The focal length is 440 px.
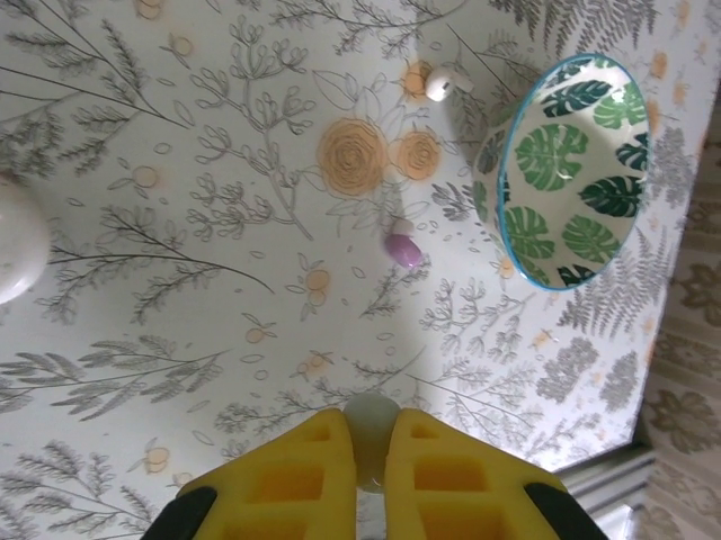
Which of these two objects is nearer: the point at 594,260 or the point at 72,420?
the point at 72,420

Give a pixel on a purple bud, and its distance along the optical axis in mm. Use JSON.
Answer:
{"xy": [404, 250], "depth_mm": 239}

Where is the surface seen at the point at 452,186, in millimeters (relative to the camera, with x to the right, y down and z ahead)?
(52, -49, 260)

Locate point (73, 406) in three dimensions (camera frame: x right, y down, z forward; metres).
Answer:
(-0.126, 0.059, 0.188)

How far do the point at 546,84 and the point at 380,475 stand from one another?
0.213m

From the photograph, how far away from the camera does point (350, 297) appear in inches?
9.61

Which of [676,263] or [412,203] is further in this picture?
[676,263]

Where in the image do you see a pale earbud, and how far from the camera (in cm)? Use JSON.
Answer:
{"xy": [371, 441], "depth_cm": 8.2}

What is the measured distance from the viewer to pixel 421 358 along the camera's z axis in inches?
11.05

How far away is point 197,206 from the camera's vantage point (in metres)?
0.194

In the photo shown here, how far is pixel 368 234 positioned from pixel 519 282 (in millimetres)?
131

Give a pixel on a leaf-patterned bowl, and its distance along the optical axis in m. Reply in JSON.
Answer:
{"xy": [563, 169], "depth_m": 0.281}

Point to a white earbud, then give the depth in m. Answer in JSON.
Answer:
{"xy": [445, 81], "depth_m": 0.226}

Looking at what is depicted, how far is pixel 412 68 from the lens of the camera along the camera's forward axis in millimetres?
229

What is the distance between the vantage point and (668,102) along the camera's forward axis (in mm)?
344

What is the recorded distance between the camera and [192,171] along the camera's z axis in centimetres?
18.9

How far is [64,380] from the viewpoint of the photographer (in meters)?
0.184

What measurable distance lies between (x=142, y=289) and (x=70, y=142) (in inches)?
2.54

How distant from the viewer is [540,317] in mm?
329

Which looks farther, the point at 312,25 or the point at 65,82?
the point at 312,25

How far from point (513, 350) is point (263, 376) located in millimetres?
187
